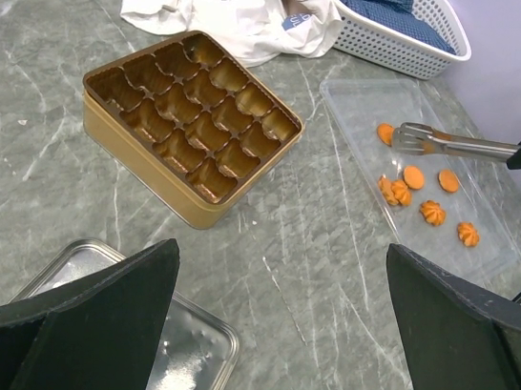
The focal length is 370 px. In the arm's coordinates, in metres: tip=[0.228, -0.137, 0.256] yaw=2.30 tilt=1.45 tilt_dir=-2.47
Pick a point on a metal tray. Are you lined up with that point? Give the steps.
Metal tray: at (197, 356)
Going straight down, the gripper lands at: (170, 351)
Gap right in the picture ≈ 0.024 m
Gap up in the picture ≈ -0.001 m
Picture right, in the arm's axes = (cos(yaw), sin(yaw)) = (cos(2.30), sin(2.30)) = (-0.666, 0.746)
Picture up, in the arm's axes = (-sin(yaw), cos(yaw)) = (-0.746, -0.666)
Move = gap right · picture right + gap up · picture up = 0.024 · (-0.666, 0.746) + (-0.001) · (-0.746, -0.666) = (-0.015, 0.019) m
Target = tip + move = (0.228, -0.137) + (-0.015, 0.019) = (0.213, -0.118) m
Distance to move = √((-0.015)² + 0.019²) = 0.024 m
Lined up (within 0.02 m)? 0.024 ≥ 0.02, so no
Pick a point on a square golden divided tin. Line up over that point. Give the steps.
Square golden divided tin: at (176, 109)
Going straight down, the gripper lands at: (170, 351)
Gap right in the picture ≈ -0.048 m
Gap up in the picture ≈ 0.242 m
Picture right, in the arm's axes = (cos(yaw), sin(yaw)) = (cos(2.30), sin(2.30)) = (-0.666, 0.746)
Picture up, in the arm's axes = (-sin(yaw), cos(yaw)) = (-0.746, -0.666)
Move = gap right · picture right + gap up · picture up = -0.048 · (-0.666, 0.746) + 0.242 · (-0.746, -0.666) = (-0.149, -0.197) m
Target = tip + move = (0.228, -0.137) + (-0.149, -0.197) = (0.079, -0.334) m
Distance to move = √((-0.149)² + (-0.197)²) = 0.247 m
Lined up already (within 0.02 m)? 0.247 ≥ 0.02, so no
